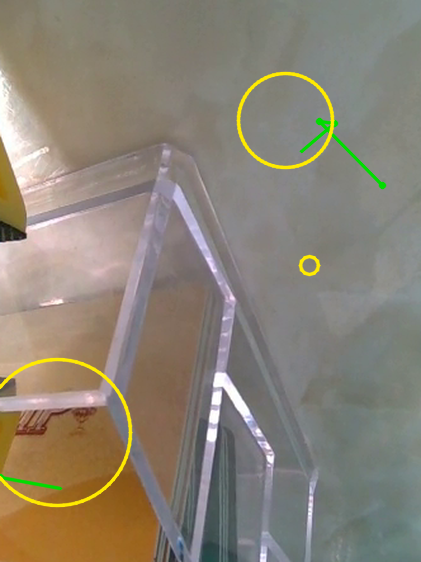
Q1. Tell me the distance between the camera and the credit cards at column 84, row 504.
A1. Approximately 79 mm.

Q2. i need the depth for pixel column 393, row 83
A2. Its depth is about 77 mm.

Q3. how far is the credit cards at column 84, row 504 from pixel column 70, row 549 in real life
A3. That's roughly 7 mm.

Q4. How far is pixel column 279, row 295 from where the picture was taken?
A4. It's roughly 104 mm from the lens.

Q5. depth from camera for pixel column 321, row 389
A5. I'd say 116 mm.

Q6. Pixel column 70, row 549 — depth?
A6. Its depth is about 76 mm.

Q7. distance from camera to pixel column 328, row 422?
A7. Depth: 121 mm.

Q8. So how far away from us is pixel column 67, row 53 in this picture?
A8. 87 mm from the camera.

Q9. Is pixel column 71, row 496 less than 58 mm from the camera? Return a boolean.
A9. false

